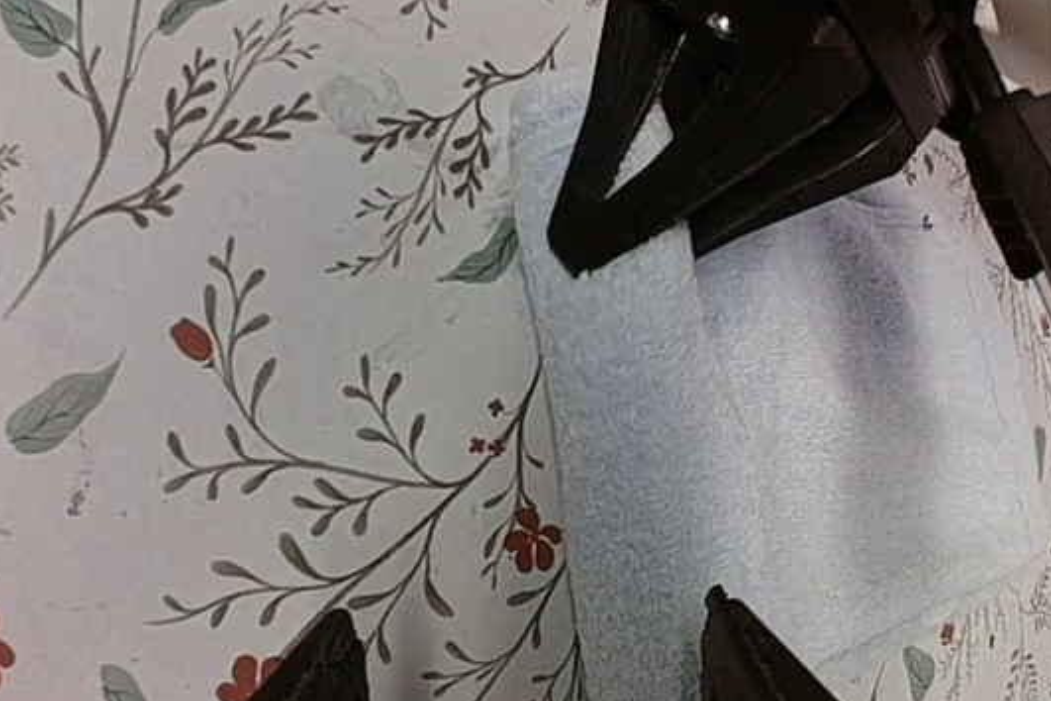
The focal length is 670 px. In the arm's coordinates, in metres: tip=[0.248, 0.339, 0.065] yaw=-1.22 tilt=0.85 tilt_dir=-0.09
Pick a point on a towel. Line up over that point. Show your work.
Towel: pixel (780, 416)
Going straight down, the gripper lands at: (428, 594)
Offset right in the picture ≈ 0.096 m
Offset up in the picture ≈ 0.041 m
Picture right, in the arm's axes = (cos(yaw), sin(yaw)) = (cos(-1.22), sin(-1.22)) = (0.344, -0.939)
Picture up, in the arm's axes = (-sin(yaw), cos(yaw)) = (0.939, 0.344)
Move = offset right * picture right + offset up * picture up = 0.096 * (0.344, -0.939) + 0.041 * (0.939, 0.344) = (0.072, -0.076) m
Goal = tip + move = (0.248, 0.339) + (0.072, -0.076) = (0.320, 0.263) m
Length of the move = sqrt(0.072^2 + (-0.076)^2) = 0.105 m
Lined up to begin with (within 0.02 m)? 0.105 >= 0.02, so no
